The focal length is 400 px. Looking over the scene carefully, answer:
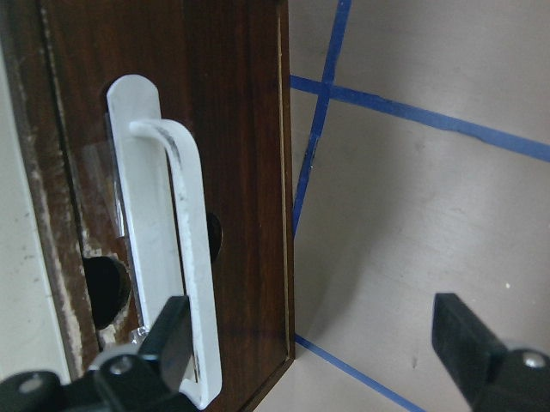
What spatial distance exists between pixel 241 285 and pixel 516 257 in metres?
0.192

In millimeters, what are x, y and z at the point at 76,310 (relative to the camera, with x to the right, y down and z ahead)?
(-94, 49, 184)

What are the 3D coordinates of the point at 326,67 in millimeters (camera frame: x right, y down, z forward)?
(33, -102, 299)

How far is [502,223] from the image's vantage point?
10.52 inches

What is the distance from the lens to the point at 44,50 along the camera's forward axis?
0.158 metres

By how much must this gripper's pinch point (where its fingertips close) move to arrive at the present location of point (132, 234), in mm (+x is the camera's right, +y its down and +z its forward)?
(-85, -24, 40)

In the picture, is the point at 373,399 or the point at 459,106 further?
the point at 373,399

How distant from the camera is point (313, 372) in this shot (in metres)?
0.394

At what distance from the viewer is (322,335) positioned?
1.225 ft

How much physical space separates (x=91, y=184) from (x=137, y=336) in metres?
0.085

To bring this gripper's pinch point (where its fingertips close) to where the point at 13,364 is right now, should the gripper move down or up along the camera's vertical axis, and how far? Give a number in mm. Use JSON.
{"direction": "down", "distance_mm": 30}

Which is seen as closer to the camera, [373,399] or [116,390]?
[116,390]

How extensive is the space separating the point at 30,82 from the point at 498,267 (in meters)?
0.289

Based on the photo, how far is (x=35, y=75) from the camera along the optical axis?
0.156 meters

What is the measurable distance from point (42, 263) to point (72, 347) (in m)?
0.043

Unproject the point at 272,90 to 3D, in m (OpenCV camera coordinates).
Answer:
(-0.007, -0.085, 0.300)

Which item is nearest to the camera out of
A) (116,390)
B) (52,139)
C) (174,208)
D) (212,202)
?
(116,390)

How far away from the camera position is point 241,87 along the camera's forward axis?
0.883 feet

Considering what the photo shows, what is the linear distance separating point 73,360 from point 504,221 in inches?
10.44

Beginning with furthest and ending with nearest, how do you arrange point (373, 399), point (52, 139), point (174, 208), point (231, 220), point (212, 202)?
point (373, 399) → point (231, 220) → point (212, 202) → point (174, 208) → point (52, 139)

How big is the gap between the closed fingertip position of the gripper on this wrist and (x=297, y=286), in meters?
0.215

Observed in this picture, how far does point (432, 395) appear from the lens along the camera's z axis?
33.2cm

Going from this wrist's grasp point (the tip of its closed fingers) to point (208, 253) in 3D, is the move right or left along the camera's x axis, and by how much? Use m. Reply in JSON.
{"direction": "left", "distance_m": 0.049}

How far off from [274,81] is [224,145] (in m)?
0.073

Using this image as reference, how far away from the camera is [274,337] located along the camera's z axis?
1.170 feet

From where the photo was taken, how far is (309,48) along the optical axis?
0.301 m

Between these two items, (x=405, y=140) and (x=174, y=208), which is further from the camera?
(x=405, y=140)
